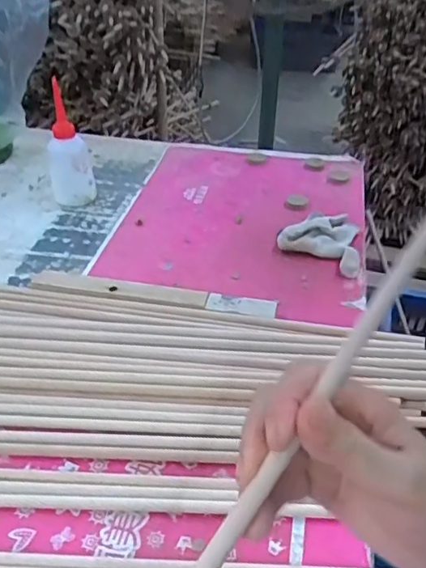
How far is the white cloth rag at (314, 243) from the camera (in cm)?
77.7
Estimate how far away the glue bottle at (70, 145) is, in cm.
81.9
